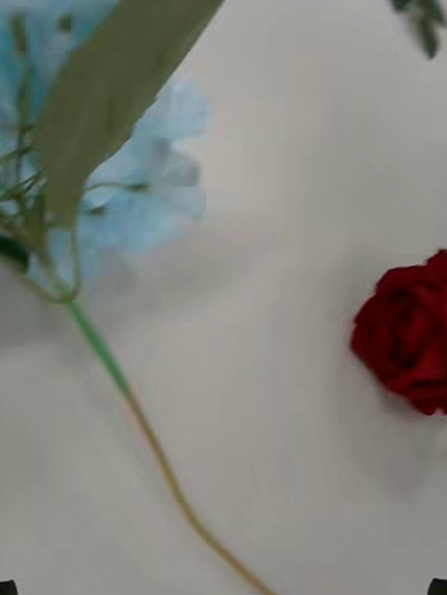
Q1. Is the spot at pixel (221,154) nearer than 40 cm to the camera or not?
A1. Yes.

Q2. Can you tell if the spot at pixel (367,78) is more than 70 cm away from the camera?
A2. No.

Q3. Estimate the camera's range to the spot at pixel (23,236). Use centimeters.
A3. 24.8

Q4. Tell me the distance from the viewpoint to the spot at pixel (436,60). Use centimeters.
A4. 57.7

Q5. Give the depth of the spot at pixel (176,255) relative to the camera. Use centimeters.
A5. 29.4

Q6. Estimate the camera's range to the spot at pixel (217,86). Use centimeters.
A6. 37.5

